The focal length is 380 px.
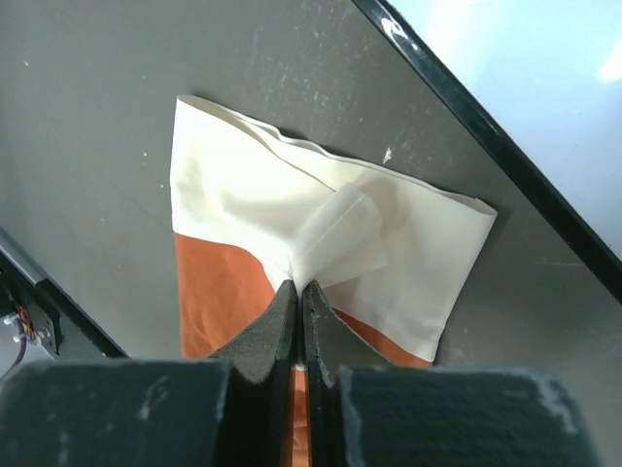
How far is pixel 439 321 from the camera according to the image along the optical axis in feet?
0.521

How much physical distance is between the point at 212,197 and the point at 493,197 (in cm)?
13.3

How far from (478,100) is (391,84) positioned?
31mm

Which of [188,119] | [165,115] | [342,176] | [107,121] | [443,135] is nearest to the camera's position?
[443,135]

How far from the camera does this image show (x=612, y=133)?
10.7 cm

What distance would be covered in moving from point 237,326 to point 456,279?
0.140m

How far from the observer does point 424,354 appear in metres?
0.166

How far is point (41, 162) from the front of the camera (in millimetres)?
316

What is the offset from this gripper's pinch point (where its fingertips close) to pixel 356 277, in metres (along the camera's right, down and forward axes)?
(0.023, -0.002, 0.016)

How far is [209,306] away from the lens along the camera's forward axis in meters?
0.240

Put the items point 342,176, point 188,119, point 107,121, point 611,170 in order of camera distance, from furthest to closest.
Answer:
point 107,121 → point 188,119 → point 342,176 → point 611,170

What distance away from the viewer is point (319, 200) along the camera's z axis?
164 millimetres

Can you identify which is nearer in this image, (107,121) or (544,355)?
(544,355)

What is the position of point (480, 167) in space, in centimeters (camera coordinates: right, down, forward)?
(5.9, -2.4, 13.1)

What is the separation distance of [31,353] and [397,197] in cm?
60.2

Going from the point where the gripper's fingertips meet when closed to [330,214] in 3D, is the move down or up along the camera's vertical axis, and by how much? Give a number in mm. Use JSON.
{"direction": "up", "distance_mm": 29}

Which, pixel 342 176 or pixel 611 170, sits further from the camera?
pixel 342 176

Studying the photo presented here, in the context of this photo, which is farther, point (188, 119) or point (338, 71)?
point (188, 119)

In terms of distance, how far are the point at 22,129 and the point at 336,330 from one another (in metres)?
0.347

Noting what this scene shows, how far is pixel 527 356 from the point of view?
0.146m

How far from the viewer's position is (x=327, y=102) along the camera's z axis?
15.3cm

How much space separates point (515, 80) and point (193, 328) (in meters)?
0.231

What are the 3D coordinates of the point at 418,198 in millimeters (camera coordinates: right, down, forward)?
(40, -14, 143)

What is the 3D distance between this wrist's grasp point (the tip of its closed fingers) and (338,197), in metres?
0.039

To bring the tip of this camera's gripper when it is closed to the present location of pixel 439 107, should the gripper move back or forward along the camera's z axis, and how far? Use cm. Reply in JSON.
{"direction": "back", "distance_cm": 1.8}

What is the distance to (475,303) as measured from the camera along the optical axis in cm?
15.0

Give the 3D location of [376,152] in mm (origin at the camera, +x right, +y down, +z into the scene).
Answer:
(26, -33, 149)
